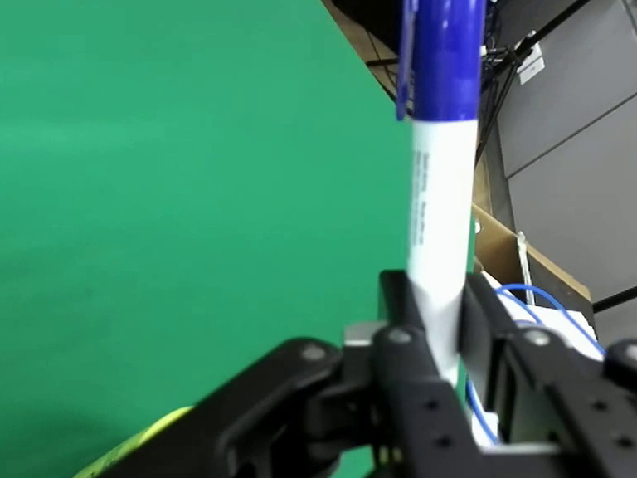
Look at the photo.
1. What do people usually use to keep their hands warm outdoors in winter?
Gloves or mittens
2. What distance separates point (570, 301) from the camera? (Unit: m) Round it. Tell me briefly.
Somewhere near 1.5 meters.
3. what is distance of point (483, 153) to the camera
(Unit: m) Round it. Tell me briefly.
Close to 3.0 meters.
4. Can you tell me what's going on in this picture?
A robotic gripper is holding a white marker with a blue cap upright beside a green surface.
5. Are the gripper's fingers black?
Yes, the gripper's fingers are black.
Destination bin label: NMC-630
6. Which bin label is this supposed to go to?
It should go to the bin labelled NMC-630.
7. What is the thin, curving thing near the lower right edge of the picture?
A blue cable
